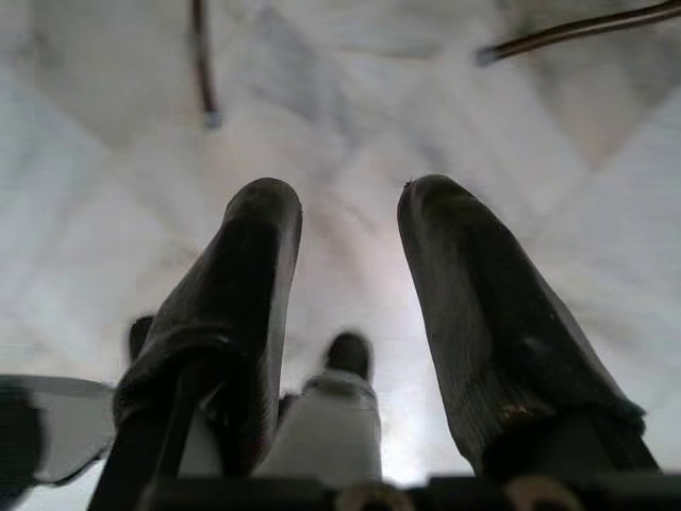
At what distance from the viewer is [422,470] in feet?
1.882

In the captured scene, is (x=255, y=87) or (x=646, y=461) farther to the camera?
(x=255, y=87)

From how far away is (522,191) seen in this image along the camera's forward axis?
60.6 cm

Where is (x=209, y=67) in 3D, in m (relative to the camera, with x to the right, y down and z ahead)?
(-0.193, -0.271, 0.633)

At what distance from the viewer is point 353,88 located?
60.8 centimetres

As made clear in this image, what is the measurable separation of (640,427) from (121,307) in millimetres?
629

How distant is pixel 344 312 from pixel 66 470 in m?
0.352

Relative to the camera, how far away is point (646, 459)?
59mm

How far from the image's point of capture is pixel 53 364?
0.581 meters

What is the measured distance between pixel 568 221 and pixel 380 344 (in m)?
0.326

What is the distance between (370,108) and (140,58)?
0.416 m

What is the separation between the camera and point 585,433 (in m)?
0.064

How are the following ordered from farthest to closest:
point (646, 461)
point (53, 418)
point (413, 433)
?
1. point (413, 433)
2. point (53, 418)
3. point (646, 461)

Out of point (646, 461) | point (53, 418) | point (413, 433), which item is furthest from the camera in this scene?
point (413, 433)

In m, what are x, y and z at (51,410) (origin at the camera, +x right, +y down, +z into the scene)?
(-0.216, 0.122, 0.317)

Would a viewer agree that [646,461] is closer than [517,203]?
Yes

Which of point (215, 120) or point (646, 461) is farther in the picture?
point (215, 120)

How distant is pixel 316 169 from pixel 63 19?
2.023 feet

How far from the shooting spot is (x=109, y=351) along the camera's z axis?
1.911 feet

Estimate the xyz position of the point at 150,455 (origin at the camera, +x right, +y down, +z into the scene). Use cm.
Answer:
(-2.7, 3.0, 6.1)

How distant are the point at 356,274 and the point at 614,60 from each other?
598 millimetres

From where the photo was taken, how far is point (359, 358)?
55.5 centimetres

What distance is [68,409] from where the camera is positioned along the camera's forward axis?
32.8 centimetres
